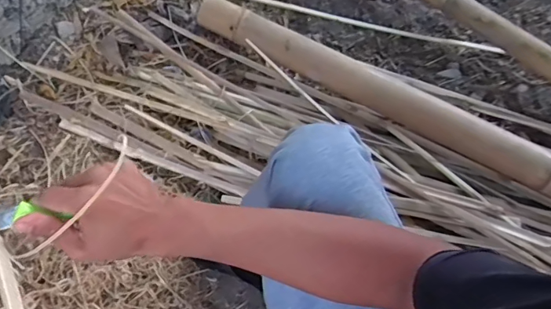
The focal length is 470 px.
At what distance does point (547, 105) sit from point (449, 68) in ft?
0.861

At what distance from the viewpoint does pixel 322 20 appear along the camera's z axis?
121.3 centimetres

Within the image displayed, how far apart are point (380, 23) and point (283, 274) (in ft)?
3.081

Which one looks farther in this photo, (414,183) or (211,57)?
(211,57)

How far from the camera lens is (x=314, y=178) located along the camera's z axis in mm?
498

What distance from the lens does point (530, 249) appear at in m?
0.947

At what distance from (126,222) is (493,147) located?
823 millimetres

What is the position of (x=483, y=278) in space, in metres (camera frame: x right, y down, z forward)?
(0.162, 0.096, 0.381)

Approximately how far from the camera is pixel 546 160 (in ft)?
3.282

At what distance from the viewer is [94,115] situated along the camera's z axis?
0.990 metres

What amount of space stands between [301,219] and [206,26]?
76.8 centimetres

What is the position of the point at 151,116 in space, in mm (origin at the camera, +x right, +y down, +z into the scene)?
(-266, -82, 999)

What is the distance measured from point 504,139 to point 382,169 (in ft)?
0.848

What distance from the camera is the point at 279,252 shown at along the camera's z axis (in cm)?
45.1

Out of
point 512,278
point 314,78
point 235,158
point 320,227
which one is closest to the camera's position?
point 512,278

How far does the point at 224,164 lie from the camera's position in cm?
96.7

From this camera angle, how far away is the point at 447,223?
0.962 meters

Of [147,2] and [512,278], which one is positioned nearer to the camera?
[512,278]

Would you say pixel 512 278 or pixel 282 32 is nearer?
pixel 512 278

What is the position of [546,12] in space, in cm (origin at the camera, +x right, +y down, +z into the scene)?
(79.7, -42.0, 139.7)

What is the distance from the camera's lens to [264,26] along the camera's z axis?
1.046 meters

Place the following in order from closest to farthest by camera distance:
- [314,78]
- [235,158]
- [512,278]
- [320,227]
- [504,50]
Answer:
[512,278], [320,227], [235,158], [314,78], [504,50]

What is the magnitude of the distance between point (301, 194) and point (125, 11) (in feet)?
2.597
